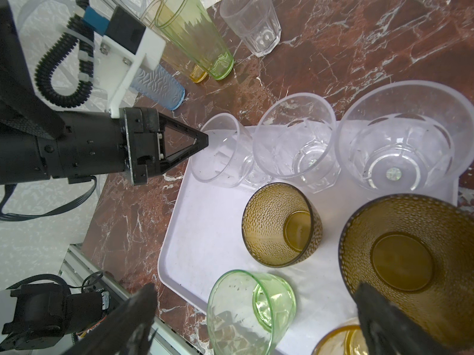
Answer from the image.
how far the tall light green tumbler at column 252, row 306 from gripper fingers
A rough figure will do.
7 inches
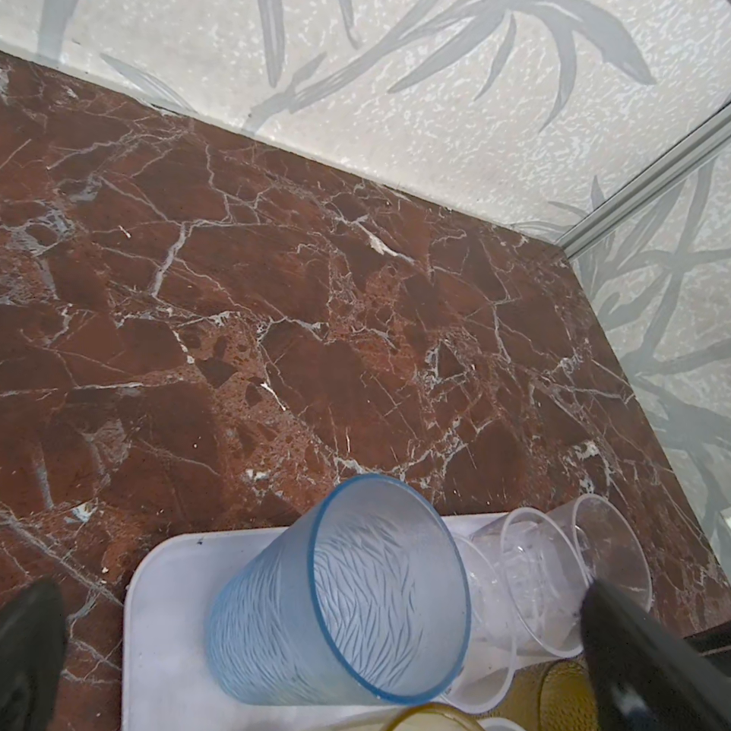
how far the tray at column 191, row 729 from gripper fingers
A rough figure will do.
9 inches
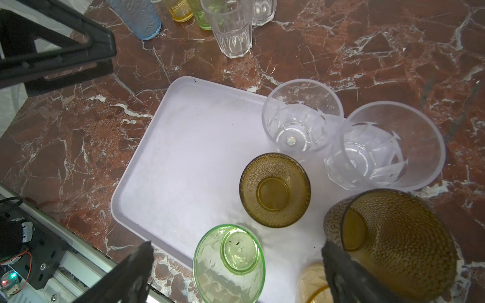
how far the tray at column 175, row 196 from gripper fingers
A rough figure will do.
8 inches
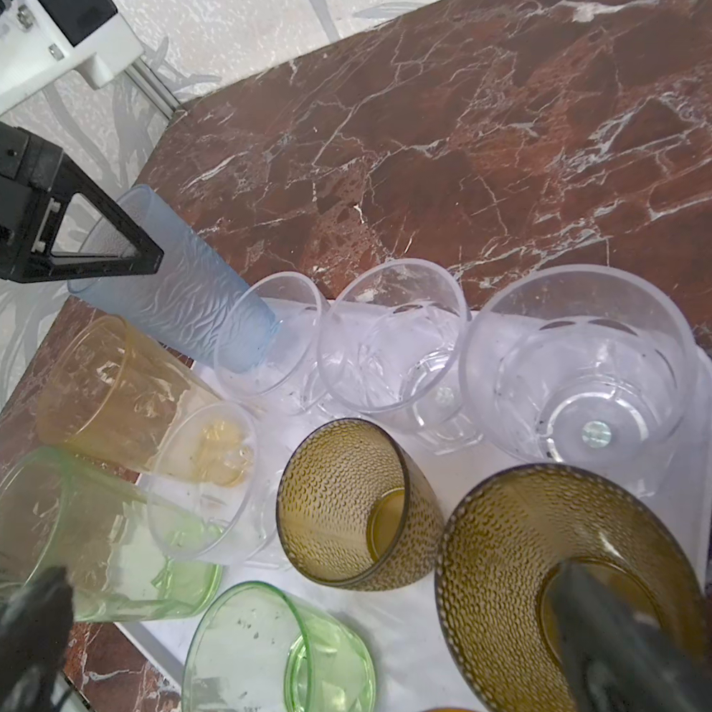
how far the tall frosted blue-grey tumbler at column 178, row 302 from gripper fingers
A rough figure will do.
10 inches
